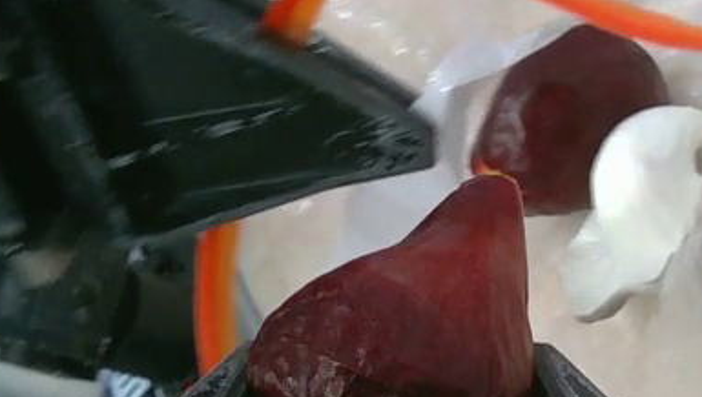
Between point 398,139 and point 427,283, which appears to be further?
point 398,139

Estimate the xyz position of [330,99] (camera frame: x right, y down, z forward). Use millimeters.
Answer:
(-4, -23, 188)

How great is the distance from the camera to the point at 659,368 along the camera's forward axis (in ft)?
1.024

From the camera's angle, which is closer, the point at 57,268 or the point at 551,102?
the point at 57,268

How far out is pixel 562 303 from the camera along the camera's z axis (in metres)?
0.354

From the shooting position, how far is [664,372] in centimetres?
31.0

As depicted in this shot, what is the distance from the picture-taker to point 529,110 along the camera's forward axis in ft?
1.037

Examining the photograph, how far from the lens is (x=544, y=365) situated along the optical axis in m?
0.125

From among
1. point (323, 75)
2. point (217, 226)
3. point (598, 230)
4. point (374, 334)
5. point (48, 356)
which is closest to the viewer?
point (374, 334)

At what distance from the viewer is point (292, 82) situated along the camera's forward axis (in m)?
0.185

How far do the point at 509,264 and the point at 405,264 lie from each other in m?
0.019

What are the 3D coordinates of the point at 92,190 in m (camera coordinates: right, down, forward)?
(-0.060, -0.002, 0.191)

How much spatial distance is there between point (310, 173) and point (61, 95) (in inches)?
2.33

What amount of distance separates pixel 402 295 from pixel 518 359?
0.80 inches

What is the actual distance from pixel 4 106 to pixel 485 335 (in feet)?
0.397

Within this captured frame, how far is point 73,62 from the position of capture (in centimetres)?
17.9

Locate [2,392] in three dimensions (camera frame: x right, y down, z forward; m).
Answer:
(-0.282, 0.160, 0.661)

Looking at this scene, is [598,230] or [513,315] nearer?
[513,315]

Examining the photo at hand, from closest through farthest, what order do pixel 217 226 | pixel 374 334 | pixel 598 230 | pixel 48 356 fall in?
pixel 374 334, pixel 217 226, pixel 598 230, pixel 48 356

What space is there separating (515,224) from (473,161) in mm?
211

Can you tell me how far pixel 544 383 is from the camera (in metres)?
0.117

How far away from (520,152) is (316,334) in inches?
8.77

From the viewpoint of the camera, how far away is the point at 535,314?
1.185ft
